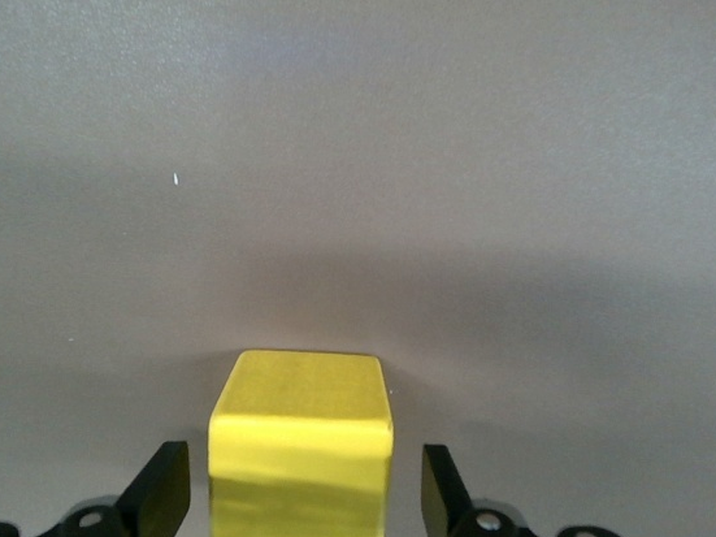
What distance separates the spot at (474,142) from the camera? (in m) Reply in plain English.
From where the picture was taken, the spot at (474,142) is about 0.17 m away.

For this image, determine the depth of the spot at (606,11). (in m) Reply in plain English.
The spot at (606,11) lies at roughly 0.16 m from the camera.

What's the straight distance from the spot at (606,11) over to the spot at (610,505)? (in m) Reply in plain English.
Straight-line distance, the spot at (606,11) to the spot at (610,505): 0.18 m.

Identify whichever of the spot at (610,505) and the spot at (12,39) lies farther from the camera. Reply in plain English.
Given the spot at (610,505) and the spot at (12,39), the farther one from the lens is the spot at (610,505).

